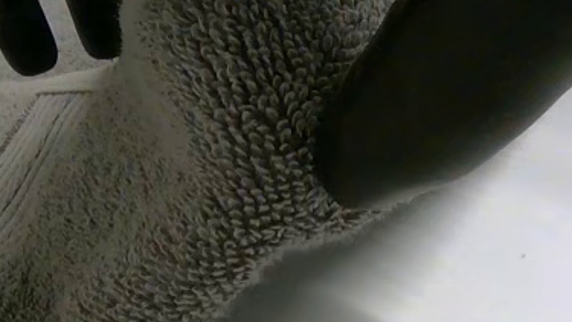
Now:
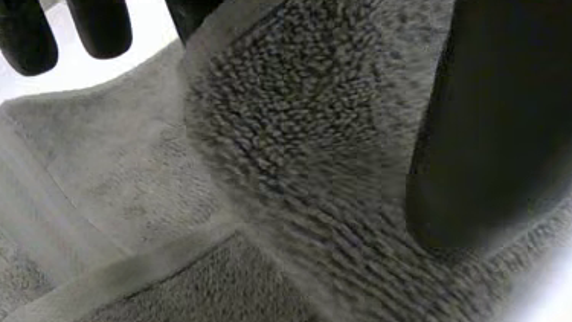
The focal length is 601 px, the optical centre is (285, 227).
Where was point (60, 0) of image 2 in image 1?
out of view
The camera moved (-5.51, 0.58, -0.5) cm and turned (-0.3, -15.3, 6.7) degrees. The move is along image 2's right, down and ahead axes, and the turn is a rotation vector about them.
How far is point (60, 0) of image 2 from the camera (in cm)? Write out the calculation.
Same point in image 1: out of view, so can't triangulate
Depth ≈ 67.6 cm
